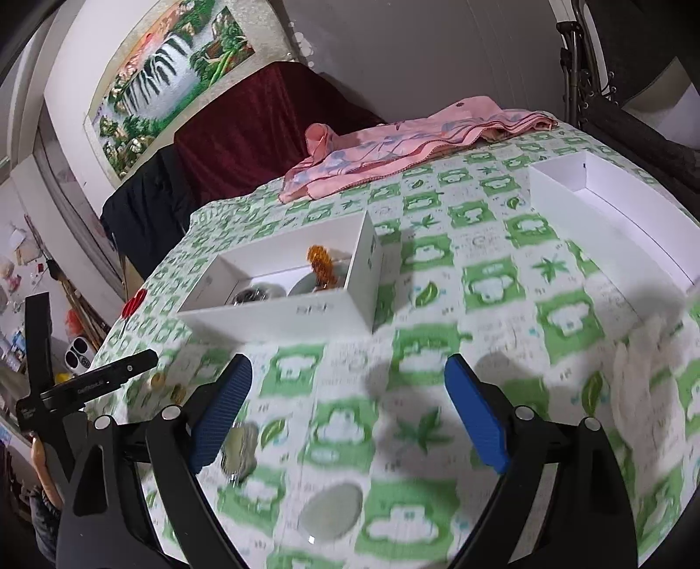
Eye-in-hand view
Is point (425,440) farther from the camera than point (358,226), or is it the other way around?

Point (358,226), I'd say.

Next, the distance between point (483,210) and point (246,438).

~27.8 centimeters

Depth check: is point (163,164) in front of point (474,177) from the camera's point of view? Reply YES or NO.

NO

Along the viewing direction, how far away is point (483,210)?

Maybe 23.1 centimeters.

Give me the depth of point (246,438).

Somewhere near 15.1 centimeters.

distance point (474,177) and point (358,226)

approx 17.5 centimeters

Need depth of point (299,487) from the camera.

The depth is 11.7 centimeters.

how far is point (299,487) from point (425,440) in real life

They're about 7.4 centimeters apart.

